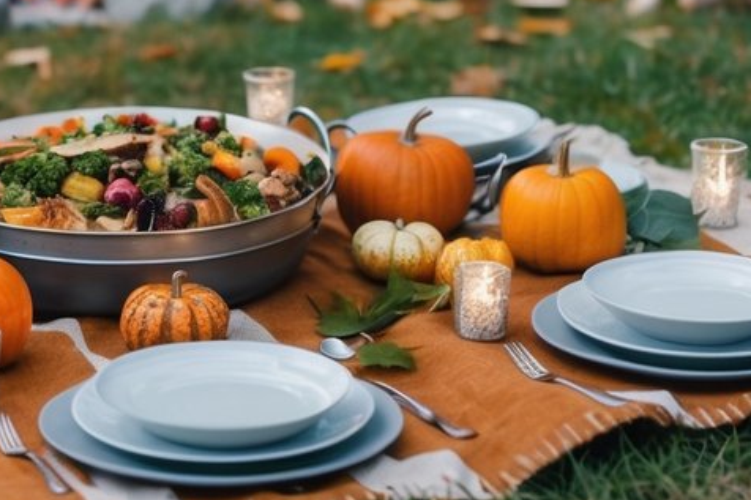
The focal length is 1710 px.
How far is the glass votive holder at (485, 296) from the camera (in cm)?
313.1
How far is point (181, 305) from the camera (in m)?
3.09
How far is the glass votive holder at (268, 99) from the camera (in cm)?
410.2
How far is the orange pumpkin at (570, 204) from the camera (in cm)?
346.1
